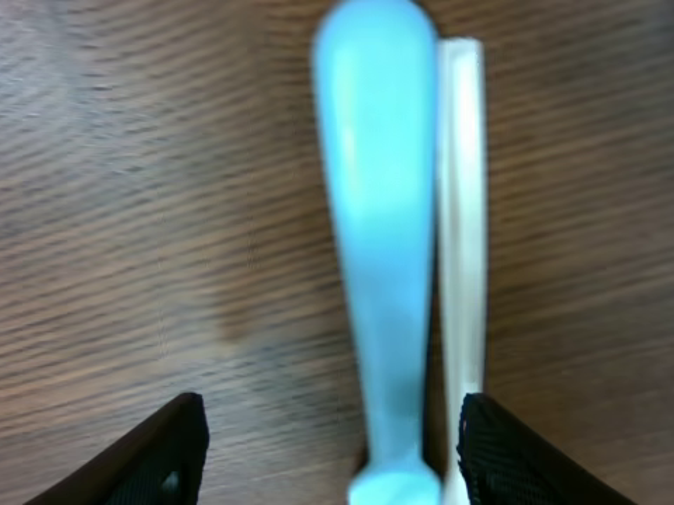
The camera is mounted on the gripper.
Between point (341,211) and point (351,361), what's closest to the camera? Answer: I'd say point (341,211).
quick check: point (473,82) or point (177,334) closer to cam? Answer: Point (473,82).
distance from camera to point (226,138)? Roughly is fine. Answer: Maybe 9 centimetres.
